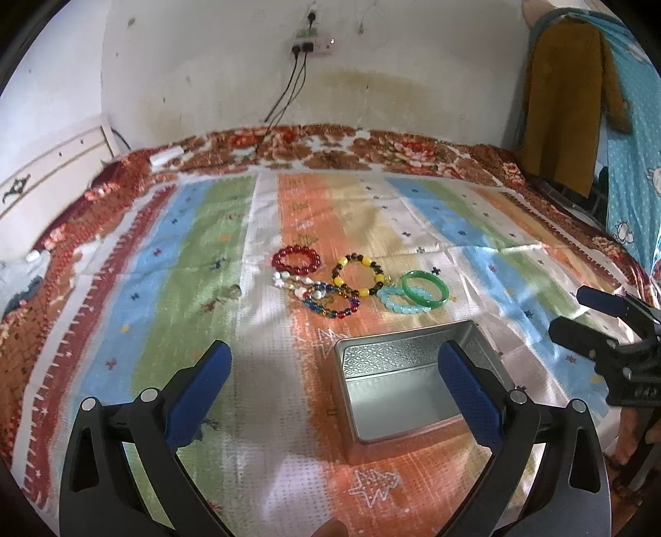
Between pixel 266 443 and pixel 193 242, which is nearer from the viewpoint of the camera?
pixel 266 443

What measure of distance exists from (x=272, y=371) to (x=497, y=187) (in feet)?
3.672

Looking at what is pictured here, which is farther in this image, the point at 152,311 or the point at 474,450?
the point at 152,311

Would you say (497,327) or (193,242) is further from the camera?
(193,242)

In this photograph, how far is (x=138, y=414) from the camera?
0.050 metres

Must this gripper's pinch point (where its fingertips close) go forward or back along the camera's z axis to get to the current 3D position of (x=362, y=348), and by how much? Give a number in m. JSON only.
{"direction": "forward", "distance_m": 0.081}

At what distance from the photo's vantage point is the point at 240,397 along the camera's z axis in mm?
207

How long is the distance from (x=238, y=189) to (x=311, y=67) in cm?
66.4

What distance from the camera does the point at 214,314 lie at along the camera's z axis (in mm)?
286

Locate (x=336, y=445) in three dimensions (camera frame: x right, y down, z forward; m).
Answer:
(0.001, 0.151, 0.185)

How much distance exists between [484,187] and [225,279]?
0.978m

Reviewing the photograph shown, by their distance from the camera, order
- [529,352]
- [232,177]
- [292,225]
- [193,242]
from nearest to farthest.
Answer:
[529,352] → [193,242] → [292,225] → [232,177]

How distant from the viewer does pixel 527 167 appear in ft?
2.918

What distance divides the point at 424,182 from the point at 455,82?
0.690m

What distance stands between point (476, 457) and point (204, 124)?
1.247 meters

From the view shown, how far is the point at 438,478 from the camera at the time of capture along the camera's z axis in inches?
5.83

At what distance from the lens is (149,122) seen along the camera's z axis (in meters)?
0.748

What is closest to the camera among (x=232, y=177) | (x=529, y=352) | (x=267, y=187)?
(x=529, y=352)

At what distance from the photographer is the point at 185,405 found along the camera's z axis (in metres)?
0.064

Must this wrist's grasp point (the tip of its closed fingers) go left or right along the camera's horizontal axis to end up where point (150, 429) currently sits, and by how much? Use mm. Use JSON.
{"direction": "left", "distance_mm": 51}

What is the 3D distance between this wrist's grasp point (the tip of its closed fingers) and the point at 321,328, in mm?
165

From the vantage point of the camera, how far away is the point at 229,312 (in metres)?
0.292

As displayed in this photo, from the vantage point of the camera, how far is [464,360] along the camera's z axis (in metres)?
0.088

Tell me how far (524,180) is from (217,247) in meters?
1.287

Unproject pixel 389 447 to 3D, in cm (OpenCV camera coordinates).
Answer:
(3.9, 12.4, 14.6)

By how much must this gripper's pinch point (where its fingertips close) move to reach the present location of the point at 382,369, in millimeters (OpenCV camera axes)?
(48, 63, 111)

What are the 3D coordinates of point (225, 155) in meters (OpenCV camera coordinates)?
(-0.386, -0.413, 0.772)
